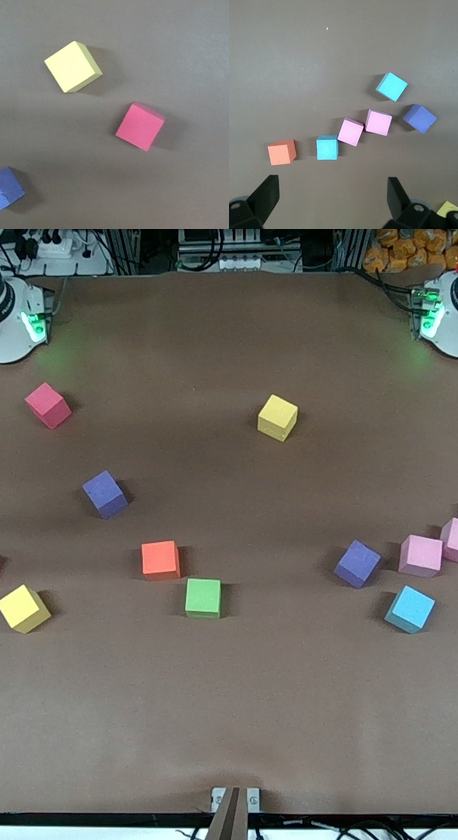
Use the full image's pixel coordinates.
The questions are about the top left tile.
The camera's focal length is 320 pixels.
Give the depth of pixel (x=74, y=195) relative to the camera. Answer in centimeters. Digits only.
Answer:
61.1
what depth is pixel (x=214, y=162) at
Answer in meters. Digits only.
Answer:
0.555
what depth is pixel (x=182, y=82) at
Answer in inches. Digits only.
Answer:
21.8
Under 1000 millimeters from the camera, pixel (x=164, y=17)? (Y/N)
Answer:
Y
